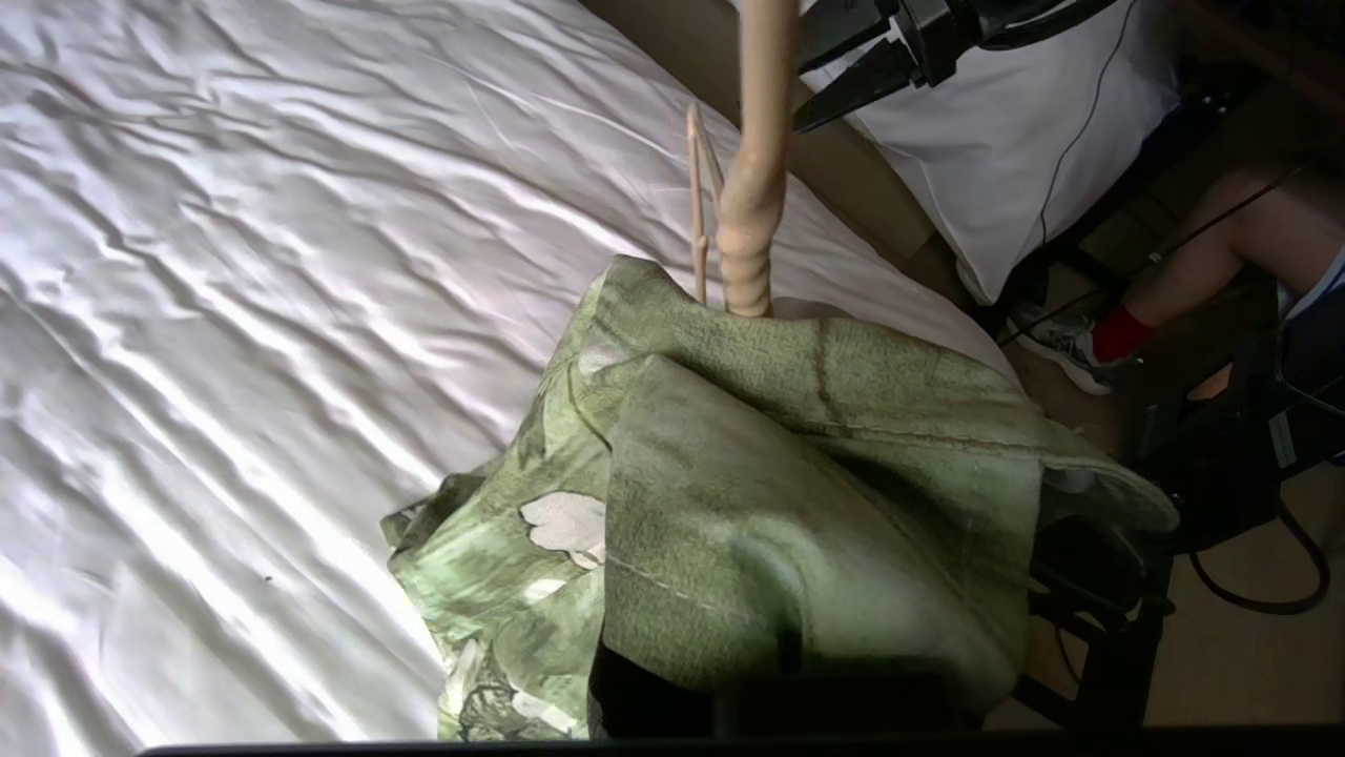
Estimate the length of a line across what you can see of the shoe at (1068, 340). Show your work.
True span ~ 11.0 cm
Opposite edges: (1054, 361), (1086, 318)
Apparent span = sqrt((1086 - 1054)**2 + (361 - 318)**2) = 54 px
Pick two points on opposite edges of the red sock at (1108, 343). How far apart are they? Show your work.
True span ~ 11.4 cm
Opposite edges: (1094, 356), (1135, 320)
Apparent span = sqrt((1135 - 1094)**2 + (356 - 320)**2) = 55 px
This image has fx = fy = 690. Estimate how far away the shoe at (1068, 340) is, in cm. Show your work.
Distance = focal length * true span / apparent span = 690 * 11.0 / 54 = 140.6 cm
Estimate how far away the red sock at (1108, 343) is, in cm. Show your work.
Distance = focal length * true span / apparent span = 690 * 11.4 / 55 = 143.0 cm
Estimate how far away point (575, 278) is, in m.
0.56
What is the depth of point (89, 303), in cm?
45.1
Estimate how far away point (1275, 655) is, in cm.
138.8
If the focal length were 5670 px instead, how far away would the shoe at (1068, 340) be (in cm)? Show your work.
Distance = focal length * true span / apparent span = 5670 * 11.0 / 54 = 1155.0 cm
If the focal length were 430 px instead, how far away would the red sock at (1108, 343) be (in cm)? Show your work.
Distance = focal length * true span / apparent span = 430 * 11.4 / 55 = 89.1 cm
